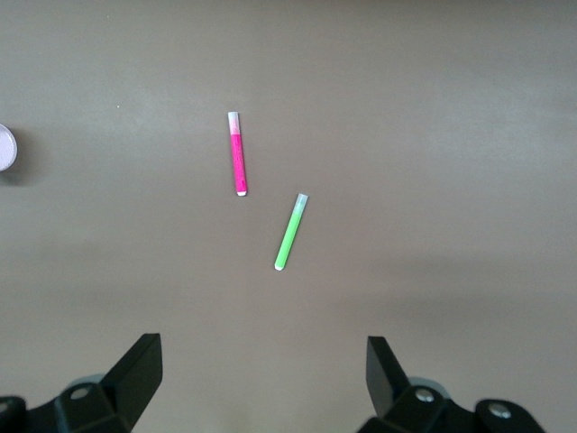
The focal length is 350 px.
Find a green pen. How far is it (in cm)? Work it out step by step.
Location: (301, 200)
Opposite edges: (277, 270), (303, 194)
Size in the image = sqrt((303 - 277)^2 + (270 - 194)^2) = 80 px
Physical size ≈ 13.3 cm
Distance from the camera = focal length * physical size / size in the image = 350 * 13.3 / 80 = 58.2 cm
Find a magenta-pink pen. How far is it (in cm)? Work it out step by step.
Location: (233, 116)
Opposite edges: (232, 111), (242, 196)
Size in the image = sqrt((242 - 232)^2 + (196 - 111)^2) = 86 px
Physical size ≈ 13.4 cm
Distance from the camera = focal length * physical size / size in the image = 350 * 13.4 / 86 = 54.5 cm
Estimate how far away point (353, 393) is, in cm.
62.3
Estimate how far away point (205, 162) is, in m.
0.569
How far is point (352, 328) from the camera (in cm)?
60.6
